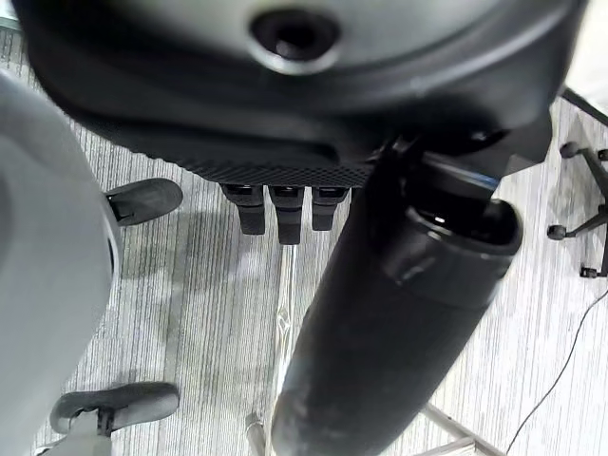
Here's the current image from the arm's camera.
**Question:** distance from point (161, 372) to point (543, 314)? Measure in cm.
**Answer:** About 110.7 centimetres.

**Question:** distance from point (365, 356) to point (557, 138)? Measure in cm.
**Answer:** About 118.7 centimetres.

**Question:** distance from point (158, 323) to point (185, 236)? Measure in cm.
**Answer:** About 17.6 centimetres.

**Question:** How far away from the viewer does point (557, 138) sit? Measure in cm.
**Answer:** About 91.4 centimetres.

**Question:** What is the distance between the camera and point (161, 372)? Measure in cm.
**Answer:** About 56.4 centimetres.

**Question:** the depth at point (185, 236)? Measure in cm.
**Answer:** About 56.7 centimetres.

